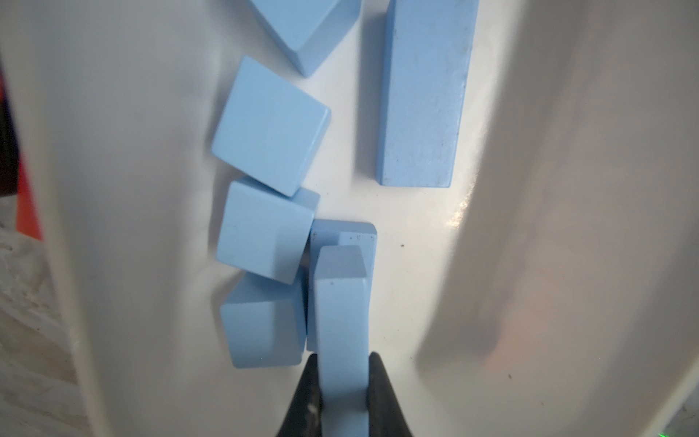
The spot at pixel (67, 48) and the spot at pixel (417, 393): how much farther off is the second one (centimetres)? Format: JSON
Answer:
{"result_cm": 4.6}
Depth to the spot at pixel (403, 333), please. Use centimetres. Format: JSON
Answer:
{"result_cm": 13.6}
Can you estimate how far the spot at pixel (499, 51) is from the spot at pixel (304, 218) (centimetres)? Format: JSON
Answer:
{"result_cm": 9.9}
From where this photo was taken, how far away is the spot at pixel (499, 51) (centimetres)? Format: JSON
Answer:
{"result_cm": 9.8}
Give me the range from the camera to the spot at pixel (425, 38). Use centimetres. Format: JSON
Answer:
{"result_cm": 8.5}
Camera distance of the spot at pixel (405, 146) (centimetres)? Format: JSON
Answer:
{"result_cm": 9.4}
Please verify whether the lens is less than 10 centimetres from the spot at pixel (304, 218). Format: JSON
Answer:
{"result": true}
